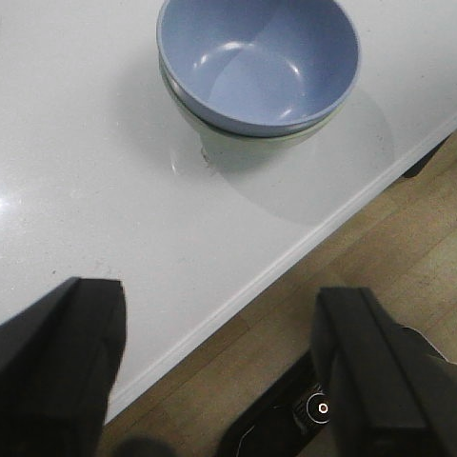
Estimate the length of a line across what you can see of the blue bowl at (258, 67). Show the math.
Actual size ≈ 12.8 cm
Edges: (164, 68), (357, 68)
Size in the image = 357 - 164 = 193 px
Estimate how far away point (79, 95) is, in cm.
36.5
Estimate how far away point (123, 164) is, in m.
0.345
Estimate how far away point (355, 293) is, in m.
0.107
